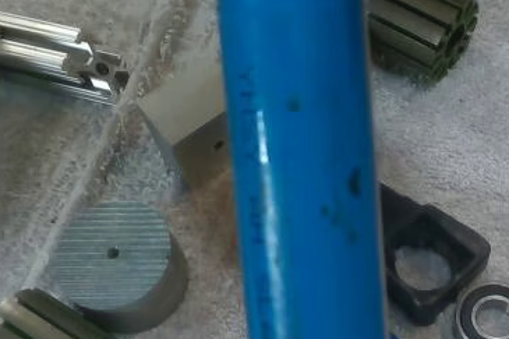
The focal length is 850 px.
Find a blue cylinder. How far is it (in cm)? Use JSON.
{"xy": [292, 25], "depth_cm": 7.9}
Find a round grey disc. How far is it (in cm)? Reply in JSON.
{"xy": [119, 261], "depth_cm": 33.2}
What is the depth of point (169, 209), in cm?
37.2
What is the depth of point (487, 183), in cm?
36.0
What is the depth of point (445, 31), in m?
0.363
